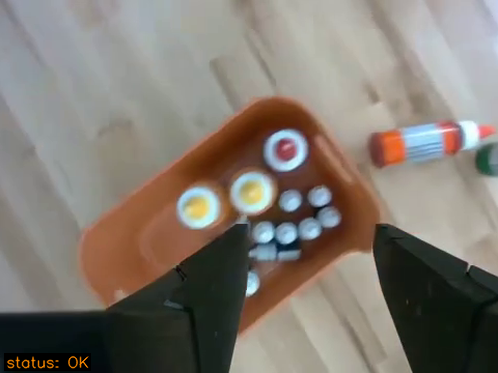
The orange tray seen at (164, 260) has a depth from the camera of 31.6cm.
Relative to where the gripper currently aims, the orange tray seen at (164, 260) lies 12.6cm to the left and 12.1cm down.
